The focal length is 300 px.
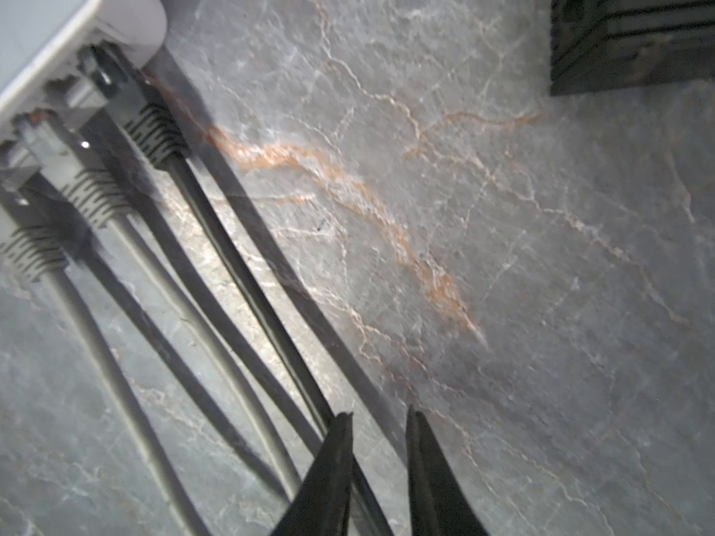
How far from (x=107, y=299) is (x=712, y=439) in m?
0.234

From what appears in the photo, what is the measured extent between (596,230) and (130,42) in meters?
0.159

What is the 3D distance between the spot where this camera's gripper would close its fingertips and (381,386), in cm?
2.1

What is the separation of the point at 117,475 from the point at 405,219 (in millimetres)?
156

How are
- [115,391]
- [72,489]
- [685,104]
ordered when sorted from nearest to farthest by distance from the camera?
[685,104], [115,391], [72,489]

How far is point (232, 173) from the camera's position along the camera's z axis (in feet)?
0.354

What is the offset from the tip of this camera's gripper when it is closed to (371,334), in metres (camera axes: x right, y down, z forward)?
(0.000, -0.024, 0.017)

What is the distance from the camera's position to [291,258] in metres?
0.111

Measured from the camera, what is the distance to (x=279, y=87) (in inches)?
3.96

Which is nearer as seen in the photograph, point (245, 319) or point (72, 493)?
point (245, 319)

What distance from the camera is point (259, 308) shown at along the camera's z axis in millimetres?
101

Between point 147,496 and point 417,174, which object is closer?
point 417,174

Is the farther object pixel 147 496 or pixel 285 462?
pixel 147 496

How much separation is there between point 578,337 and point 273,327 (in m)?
0.107

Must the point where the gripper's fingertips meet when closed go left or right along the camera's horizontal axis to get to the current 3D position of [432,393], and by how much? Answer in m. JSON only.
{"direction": "right", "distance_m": 0.023}

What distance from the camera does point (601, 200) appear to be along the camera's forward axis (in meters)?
0.095

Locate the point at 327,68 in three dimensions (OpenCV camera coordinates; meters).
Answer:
(-0.010, -0.061, 0.098)

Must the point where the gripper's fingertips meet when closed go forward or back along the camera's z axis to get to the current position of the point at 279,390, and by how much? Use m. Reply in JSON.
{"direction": "forward", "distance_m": 0.025}

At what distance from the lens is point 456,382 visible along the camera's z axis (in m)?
0.112

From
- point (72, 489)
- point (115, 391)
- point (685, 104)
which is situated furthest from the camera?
point (72, 489)

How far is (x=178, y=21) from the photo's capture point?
0.331 feet

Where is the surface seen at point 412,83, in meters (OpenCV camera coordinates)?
(0.018, -0.056, 0.095)

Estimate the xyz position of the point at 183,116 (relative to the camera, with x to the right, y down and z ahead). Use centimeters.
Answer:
(-5.9, -4.9, 10.6)

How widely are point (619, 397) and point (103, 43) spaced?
0.200 meters

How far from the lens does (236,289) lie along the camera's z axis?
116 millimetres

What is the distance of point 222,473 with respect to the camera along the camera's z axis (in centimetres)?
13.1

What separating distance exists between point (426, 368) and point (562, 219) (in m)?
0.068
